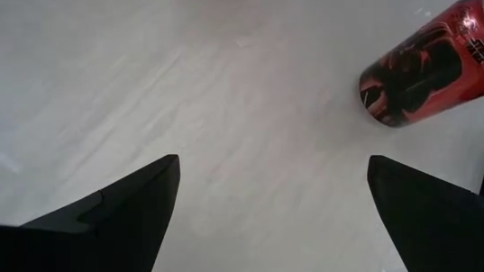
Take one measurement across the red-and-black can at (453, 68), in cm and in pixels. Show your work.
Actual size ~ 6.1 cm
Edge pixels: (434, 18), (466, 101)
Size in pixels = sqrt((466 - 434)**2 + (101 - 18)**2) = 89 px
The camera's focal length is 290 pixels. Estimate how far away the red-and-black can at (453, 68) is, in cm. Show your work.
Depth = focal length * actual size / size in pixels = 290 * 6.1 / 89 = 19.9 cm
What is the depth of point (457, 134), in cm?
29.6
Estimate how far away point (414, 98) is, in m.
0.223
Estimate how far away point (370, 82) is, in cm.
26.0
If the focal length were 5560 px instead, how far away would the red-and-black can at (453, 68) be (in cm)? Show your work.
Depth = focal length * actual size / size in pixels = 5560 * 6.1 / 89 = 381.1 cm
